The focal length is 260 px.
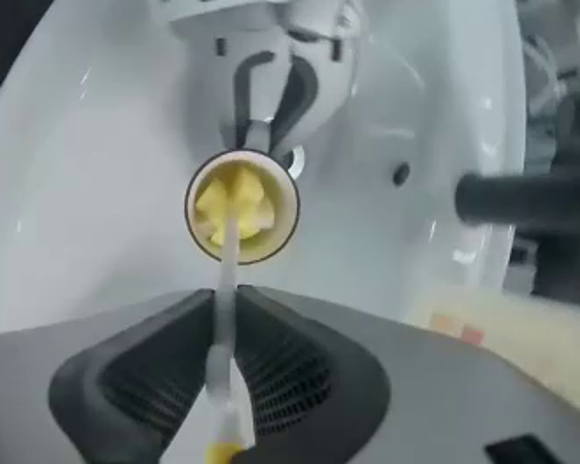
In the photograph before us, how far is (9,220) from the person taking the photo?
11.6 centimetres

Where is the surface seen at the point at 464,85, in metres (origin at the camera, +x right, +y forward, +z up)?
(0.168, 0.204, 0.121)

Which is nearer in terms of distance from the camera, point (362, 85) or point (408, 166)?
point (408, 166)

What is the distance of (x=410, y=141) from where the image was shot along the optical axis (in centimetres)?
21.5

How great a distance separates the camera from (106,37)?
4.68 inches

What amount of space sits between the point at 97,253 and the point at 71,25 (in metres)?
0.190

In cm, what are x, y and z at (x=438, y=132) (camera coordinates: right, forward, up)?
(12.6, 20.1, 7.4)

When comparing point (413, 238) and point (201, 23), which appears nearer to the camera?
point (201, 23)

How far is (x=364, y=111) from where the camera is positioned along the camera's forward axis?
0.260 meters

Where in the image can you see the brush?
(225, 303)

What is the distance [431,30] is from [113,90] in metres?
0.298

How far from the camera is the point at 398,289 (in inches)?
8.12

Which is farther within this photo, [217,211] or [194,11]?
[217,211]

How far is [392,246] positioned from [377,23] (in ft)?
0.870

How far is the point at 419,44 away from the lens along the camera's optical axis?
215 millimetres

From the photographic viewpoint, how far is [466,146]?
20.8 cm

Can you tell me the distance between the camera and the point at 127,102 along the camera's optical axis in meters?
0.157

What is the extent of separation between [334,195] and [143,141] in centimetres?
19.2
